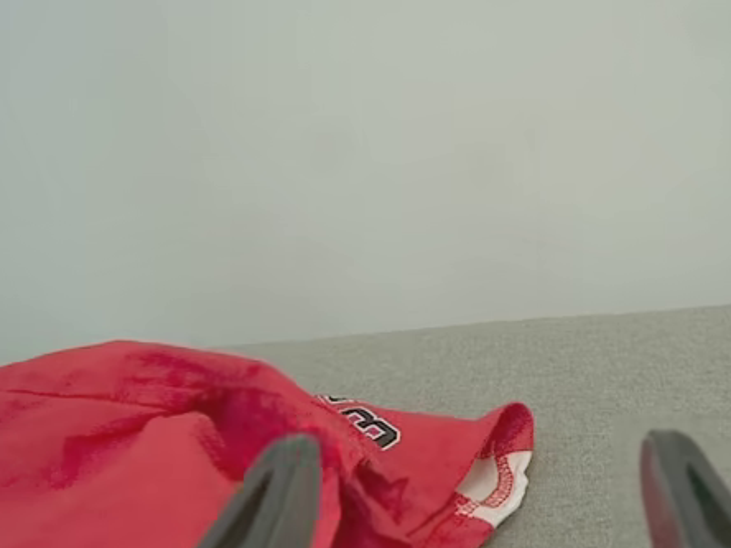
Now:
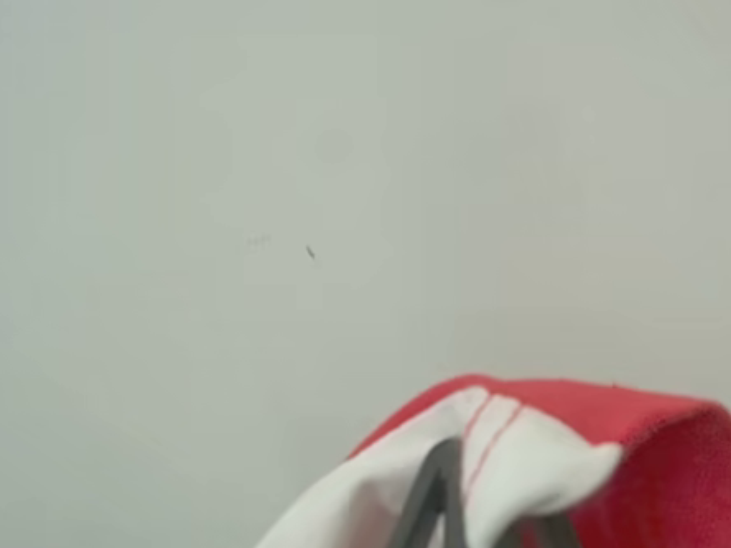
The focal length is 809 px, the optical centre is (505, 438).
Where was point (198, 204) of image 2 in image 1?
out of view
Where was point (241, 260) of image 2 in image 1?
out of view
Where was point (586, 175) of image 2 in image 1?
out of view
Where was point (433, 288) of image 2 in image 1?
out of view
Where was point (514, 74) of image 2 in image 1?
out of view
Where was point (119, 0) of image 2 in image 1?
out of view
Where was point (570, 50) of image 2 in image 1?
out of view
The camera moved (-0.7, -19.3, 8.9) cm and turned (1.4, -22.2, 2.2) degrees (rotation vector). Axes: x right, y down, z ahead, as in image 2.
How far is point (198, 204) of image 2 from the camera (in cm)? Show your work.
Match in image 1: out of view, so can't triangulate
Depth by eye: about 57.5 cm
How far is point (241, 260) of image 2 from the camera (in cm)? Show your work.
Match in image 1: out of view, so can't triangulate
Depth by eye: about 58.6 cm
